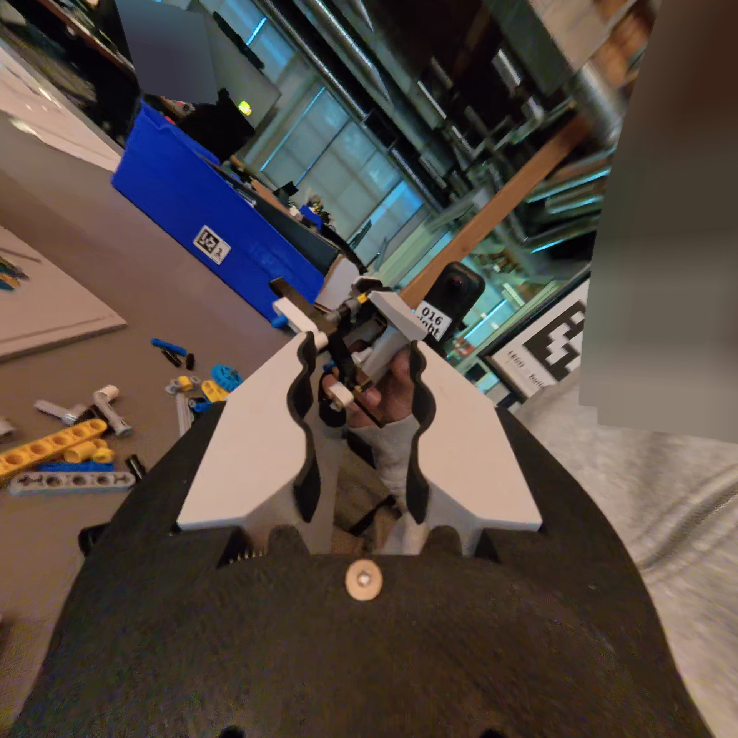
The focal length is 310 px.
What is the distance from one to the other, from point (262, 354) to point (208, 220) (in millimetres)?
198

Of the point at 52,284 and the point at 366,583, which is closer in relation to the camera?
the point at 366,583

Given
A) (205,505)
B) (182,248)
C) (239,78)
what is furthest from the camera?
(239,78)

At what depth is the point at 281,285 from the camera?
6.15 inches

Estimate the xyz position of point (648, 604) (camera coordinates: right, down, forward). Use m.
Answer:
(0.046, 0.039, 0.051)

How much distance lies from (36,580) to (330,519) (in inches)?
6.43

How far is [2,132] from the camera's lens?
28.6 cm

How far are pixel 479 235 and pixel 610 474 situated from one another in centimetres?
288.1

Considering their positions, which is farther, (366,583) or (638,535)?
(638,535)

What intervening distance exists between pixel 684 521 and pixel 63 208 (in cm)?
49.8

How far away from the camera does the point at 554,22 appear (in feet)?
6.108

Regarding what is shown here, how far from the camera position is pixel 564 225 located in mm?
3239

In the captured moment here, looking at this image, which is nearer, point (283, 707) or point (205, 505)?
point (283, 707)

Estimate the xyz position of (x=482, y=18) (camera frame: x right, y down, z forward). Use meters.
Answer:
(1.020, -3.146, 2.780)

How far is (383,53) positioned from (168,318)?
17.119 ft

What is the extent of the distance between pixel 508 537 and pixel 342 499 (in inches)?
10.28

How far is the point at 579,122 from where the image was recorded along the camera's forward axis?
2438 mm

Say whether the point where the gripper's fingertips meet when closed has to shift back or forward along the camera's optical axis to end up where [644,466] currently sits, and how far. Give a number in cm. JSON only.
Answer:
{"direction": "forward", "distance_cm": 4.7}

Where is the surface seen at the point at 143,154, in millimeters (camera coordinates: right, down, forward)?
(-270, -256, 370)

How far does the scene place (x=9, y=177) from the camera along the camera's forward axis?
247 millimetres

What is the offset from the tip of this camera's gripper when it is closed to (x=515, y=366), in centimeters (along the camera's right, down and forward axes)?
(34.1, 1.0, 56.7)

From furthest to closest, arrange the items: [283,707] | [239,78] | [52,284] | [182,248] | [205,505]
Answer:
1. [239,78]
2. [182,248]
3. [52,284]
4. [205,505]
5. [283,707]

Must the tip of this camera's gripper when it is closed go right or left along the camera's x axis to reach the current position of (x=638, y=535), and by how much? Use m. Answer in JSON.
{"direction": "right", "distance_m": 0.152}

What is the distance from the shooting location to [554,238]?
3369 millimetres

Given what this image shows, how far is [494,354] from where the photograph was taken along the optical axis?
733 mm

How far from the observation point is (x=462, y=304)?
0.993ft

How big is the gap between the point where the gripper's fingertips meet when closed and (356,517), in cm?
20.7
